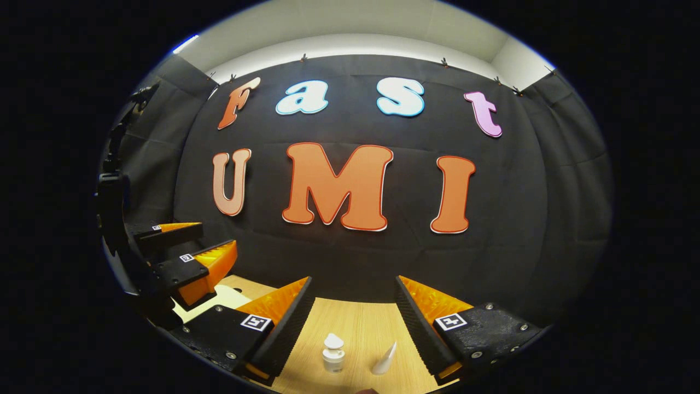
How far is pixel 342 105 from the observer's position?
547mm

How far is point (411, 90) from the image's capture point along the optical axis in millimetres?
514

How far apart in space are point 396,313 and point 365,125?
808 millimetres

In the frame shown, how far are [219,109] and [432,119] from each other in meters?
1.025

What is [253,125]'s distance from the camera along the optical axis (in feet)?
1.896

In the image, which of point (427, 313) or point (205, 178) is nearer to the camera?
point (427, 313)

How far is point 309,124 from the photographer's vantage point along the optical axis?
0.562 m

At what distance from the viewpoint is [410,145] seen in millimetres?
532

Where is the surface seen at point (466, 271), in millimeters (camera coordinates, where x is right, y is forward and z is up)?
(476, 549, -321)

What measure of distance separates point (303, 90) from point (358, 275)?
2.861 ft

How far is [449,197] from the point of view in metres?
0.529

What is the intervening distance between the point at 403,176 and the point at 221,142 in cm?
80.7

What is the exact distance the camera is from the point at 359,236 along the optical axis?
22.58 inches

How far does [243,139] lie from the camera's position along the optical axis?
1.917 feet

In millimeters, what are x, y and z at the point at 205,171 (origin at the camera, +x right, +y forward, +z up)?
(-706, 610, 172)

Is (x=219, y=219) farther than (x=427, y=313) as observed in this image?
Yes
